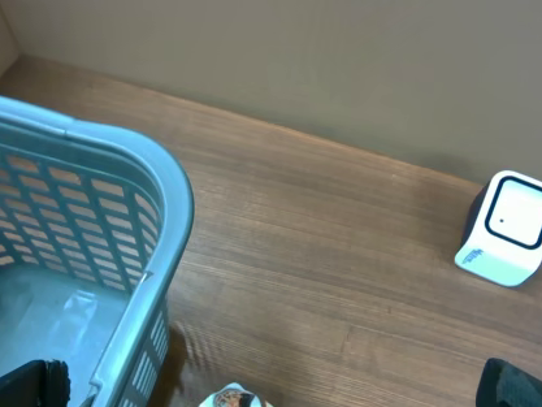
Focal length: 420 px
L/R offset to the basket at [24, 204] from the tips, in m? No need to be exact. -> left by 0.22 m
Along the gripper's axis, how far is the basket at [24, 204] ahead of the jaws, in m? No need to be exact. -> about 0.28 m
